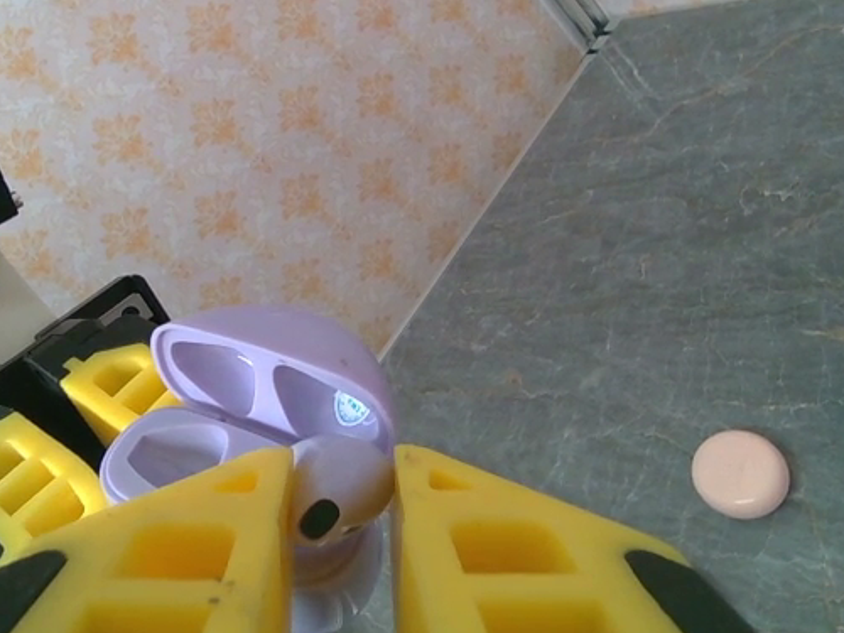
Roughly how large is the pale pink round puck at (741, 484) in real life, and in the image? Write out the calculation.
Physical size ≈ 4.8 cm
Edges: (741, 431), (741, 519)
Size in the image = 519 − 431 = 88 px
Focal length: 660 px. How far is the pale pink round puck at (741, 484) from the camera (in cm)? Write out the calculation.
Distance = focal length × physical size ÷ size in the image = 660 × 4.8 ÷ 88 = 36.0 cm
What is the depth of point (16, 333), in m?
0.18
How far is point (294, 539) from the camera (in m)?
0.08
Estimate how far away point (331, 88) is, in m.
0.73
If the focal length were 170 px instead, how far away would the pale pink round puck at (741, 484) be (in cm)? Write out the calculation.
Distance = focal length × physical size ÷ size in the image = 170 × 4.8 ÷ 88 = 9.3 cm
